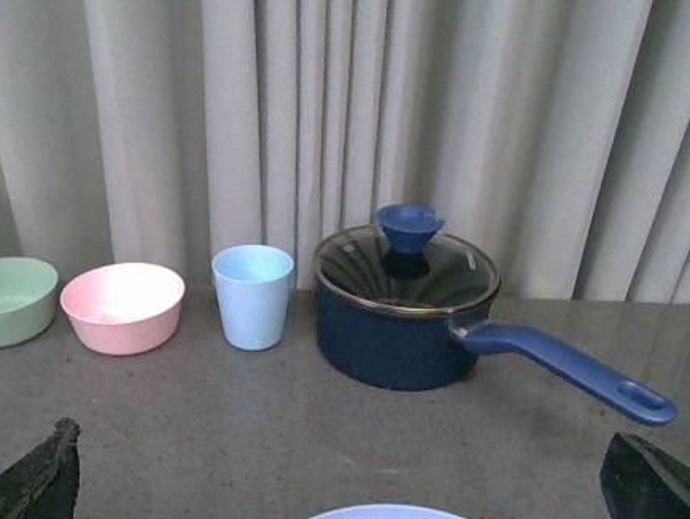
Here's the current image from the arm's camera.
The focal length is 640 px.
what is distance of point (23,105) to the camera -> 0.603 metres.
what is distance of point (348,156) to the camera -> 0.626 metres.
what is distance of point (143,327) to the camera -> 0.559 metres.
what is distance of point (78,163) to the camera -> 0.662 metres.
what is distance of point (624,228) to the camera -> 0.678 metres.
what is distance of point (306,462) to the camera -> 0.464 metres.
